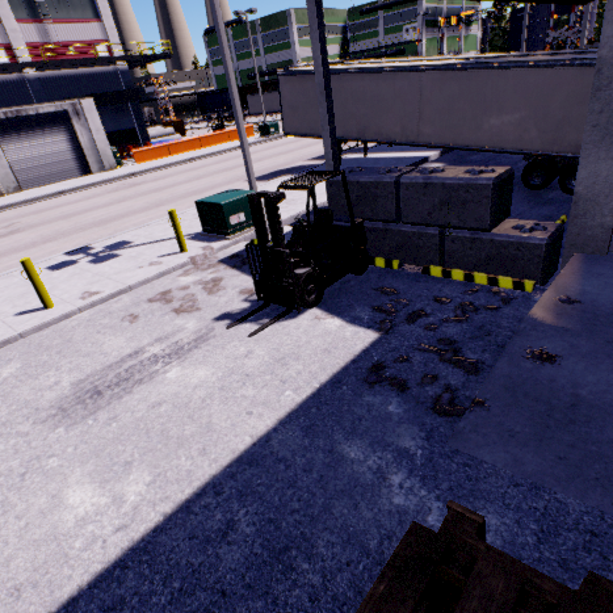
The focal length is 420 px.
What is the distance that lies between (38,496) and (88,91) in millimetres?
43520

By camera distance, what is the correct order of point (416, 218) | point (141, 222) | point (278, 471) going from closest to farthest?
1. point (278, 471)
2. point (416, 218)
3. point (141, 222)

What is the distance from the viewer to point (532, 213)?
13.6m

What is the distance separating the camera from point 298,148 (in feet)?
103

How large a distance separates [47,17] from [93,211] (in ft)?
86.2

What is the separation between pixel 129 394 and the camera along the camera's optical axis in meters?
6.55

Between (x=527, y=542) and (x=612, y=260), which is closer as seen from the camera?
(x=527, y=542)

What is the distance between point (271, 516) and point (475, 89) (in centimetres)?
1637

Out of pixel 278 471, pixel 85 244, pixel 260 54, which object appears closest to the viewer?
pixel 278 471

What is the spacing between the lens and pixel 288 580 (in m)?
3.56

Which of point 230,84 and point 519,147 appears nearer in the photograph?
point 230,84

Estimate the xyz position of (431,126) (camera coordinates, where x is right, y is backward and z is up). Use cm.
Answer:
(498, -1714, 707)

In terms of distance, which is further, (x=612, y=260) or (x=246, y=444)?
(x=612, y=260)

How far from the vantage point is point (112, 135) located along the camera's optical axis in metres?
41.6

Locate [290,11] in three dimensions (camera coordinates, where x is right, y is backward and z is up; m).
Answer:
(-2.51, -75.28, 49.54)

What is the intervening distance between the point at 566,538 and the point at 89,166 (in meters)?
37.0

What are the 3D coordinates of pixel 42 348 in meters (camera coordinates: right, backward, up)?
(-5.21, -8.44, -0.86)

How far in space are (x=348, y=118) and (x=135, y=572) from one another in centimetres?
1938

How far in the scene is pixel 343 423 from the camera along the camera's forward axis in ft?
17.2

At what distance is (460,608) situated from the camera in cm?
151

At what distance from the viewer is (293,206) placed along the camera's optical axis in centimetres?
1516

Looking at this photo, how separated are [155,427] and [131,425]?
1.24ft

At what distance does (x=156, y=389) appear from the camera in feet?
21.5
